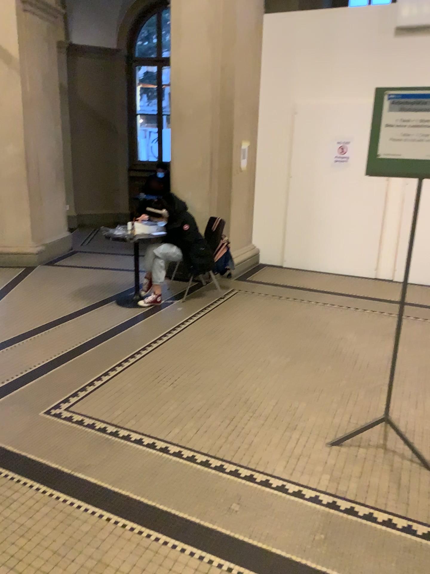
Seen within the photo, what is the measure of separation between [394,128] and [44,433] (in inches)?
93.6

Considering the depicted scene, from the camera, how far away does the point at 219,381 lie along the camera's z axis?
3.23 m

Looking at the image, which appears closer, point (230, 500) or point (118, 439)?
point (230, 500)

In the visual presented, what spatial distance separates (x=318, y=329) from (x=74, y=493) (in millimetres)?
2611

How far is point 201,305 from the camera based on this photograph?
184 inches

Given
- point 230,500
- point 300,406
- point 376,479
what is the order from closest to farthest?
1. point 230,500
2. point 376,479
3. point 300,406

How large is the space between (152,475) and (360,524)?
0.96 metres

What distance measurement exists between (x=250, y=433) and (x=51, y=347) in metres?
1.80

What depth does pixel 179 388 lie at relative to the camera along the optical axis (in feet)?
10.2

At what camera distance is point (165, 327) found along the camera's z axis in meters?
4.12

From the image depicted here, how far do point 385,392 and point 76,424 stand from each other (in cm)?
177

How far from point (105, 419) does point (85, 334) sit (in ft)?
4.37

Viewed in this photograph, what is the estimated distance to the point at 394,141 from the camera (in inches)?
87.7

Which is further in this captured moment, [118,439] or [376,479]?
[118,439]

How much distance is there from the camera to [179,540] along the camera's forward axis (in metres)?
1.90

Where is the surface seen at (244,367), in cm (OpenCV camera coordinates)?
(22, 63, 344)

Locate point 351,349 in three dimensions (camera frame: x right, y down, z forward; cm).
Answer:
(109, 55, 378)

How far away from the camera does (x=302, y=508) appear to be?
6.88ft

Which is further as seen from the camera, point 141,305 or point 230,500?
point 141,305

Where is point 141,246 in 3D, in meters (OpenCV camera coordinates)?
(-0.71, -0.33, 4.64)

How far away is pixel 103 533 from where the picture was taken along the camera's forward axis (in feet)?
6.32

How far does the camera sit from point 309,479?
2279mm

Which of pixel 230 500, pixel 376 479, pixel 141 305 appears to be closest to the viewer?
pixel 230 500
